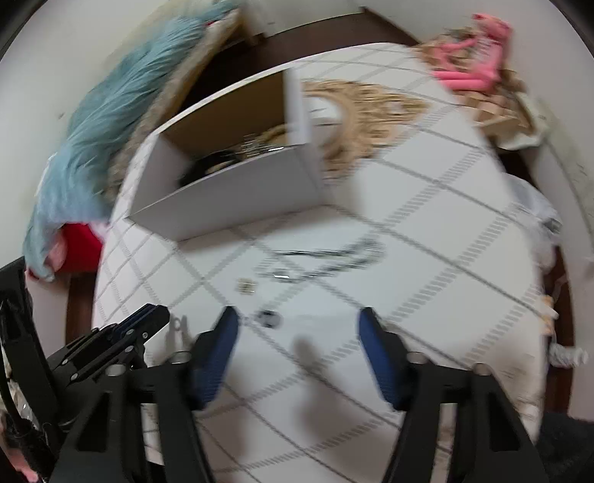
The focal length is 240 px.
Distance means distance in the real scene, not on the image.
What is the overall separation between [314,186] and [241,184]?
0.052m

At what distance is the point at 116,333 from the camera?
0.145m

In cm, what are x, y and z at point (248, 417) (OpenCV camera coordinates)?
(-3.8, 13.8, 14.5)

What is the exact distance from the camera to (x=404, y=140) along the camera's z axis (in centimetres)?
18.6

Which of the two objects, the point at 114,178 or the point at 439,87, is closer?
the point at 439,87

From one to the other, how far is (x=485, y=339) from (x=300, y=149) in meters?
0.172

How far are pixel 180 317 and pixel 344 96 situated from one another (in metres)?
0.299

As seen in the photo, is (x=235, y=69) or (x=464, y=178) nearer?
(x=464, y=178)

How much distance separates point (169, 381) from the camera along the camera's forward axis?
0.194 ft

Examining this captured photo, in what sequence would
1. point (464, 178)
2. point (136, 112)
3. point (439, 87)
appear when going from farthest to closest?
point (136, 112)
point (439, 87)
point (464, 178)

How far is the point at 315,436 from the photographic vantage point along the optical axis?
0.407 ft

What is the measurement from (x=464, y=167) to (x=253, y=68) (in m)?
1.706

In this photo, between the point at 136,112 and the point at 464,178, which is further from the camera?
the point at 136,112

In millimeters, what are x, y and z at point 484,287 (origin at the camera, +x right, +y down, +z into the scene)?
(128, 30, 122)

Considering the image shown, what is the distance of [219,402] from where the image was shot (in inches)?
6.18

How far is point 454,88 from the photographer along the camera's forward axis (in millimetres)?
186

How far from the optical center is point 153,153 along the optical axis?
220 mm

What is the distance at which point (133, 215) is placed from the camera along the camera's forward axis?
0.589 feet

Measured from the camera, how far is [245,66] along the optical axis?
140.8cm

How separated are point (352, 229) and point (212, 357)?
13.3 centimetres

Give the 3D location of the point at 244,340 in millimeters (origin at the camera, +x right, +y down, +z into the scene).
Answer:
(-42, 77, 171)

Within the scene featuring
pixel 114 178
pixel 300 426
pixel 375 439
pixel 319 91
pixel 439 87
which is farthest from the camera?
pixel 114 178

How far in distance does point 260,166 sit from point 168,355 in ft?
0.654
